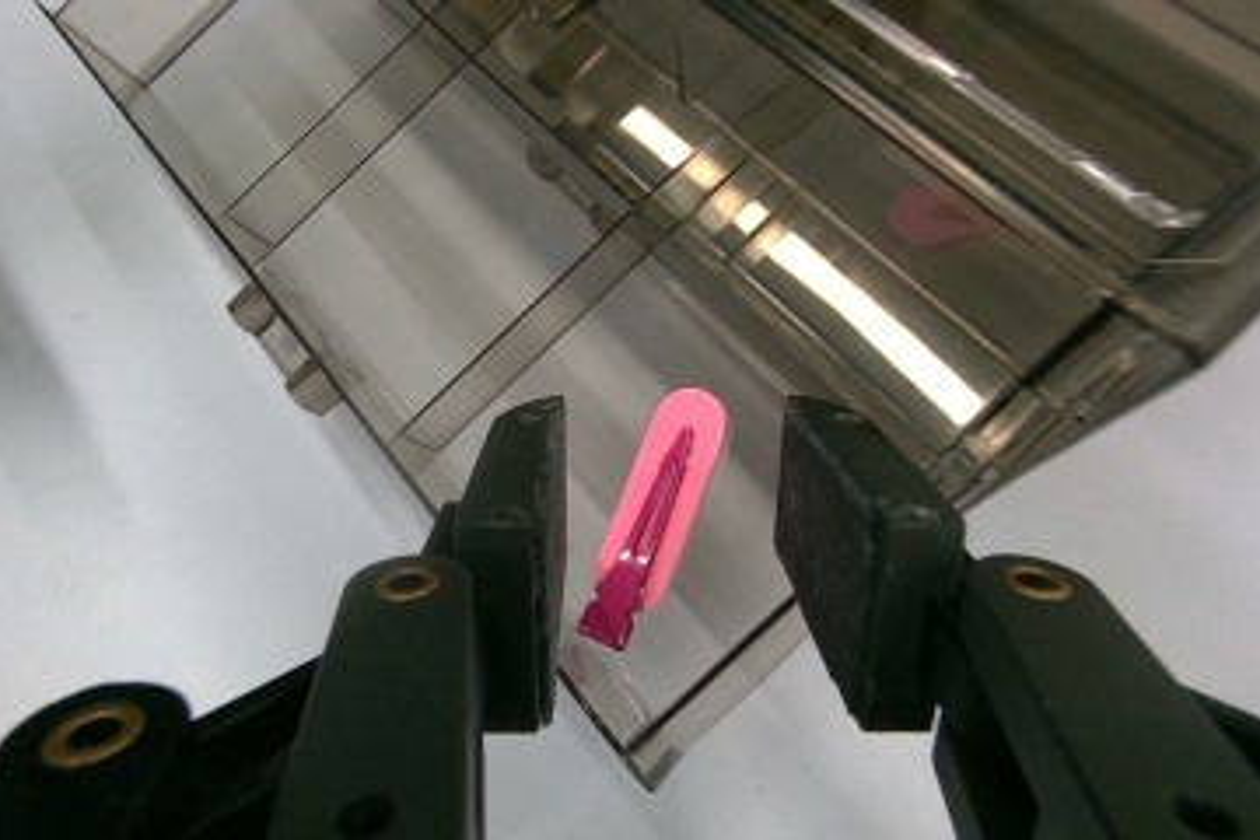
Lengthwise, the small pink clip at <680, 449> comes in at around two inches.
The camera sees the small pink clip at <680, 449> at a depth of six inches.
